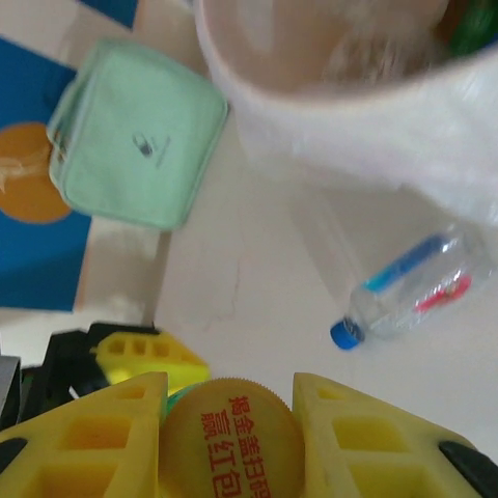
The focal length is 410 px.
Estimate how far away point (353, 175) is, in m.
0.217
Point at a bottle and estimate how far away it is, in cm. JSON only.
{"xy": [450, 264], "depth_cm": 35.3}
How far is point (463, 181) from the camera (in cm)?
17.6
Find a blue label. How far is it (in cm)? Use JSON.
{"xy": [425, 249], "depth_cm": 36.5}
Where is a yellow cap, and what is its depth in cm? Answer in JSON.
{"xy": [231, 441], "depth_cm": 7.5}
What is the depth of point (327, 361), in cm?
46.6
